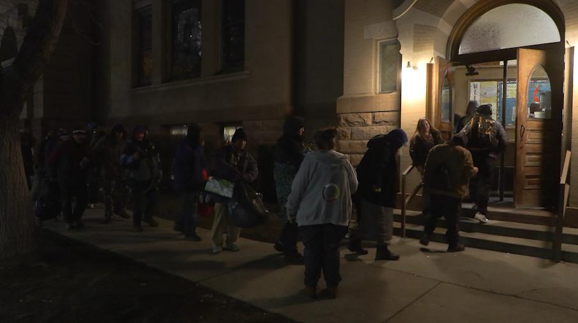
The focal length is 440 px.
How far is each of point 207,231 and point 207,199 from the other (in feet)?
4.54

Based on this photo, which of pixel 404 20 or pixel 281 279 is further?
pixel 404 20

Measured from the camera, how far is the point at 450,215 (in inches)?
231

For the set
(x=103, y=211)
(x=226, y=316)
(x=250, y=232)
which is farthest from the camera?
(x=103, y=211)

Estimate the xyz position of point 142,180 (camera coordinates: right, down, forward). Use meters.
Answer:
(-2.36, 0.31, 7.14)

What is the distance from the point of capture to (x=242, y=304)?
4.29 metres

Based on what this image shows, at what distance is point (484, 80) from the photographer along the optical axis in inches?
401

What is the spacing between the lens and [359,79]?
8.46 meters

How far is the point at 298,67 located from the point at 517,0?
4.65 metres

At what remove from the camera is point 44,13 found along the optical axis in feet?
17.5

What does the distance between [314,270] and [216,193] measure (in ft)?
6.54

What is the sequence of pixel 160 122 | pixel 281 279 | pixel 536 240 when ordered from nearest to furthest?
1. pixel 281 279
2. pixel 536 240
3. pixel 160 122

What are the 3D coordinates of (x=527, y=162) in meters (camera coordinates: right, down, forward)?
(3.78, 0.01, 7.02)

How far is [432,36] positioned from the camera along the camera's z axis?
7.71 metres

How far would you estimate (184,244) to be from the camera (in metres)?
6.62

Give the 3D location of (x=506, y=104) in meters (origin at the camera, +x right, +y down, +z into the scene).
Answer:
(4.70, -1.23, 9.58)

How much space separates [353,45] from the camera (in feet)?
27.9

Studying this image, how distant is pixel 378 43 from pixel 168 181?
6576 mm

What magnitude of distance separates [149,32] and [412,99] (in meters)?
10.1

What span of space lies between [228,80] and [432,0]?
5.55 meters

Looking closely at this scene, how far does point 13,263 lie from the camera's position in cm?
526

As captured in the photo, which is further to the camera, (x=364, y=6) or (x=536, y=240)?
(x=364, y=6)
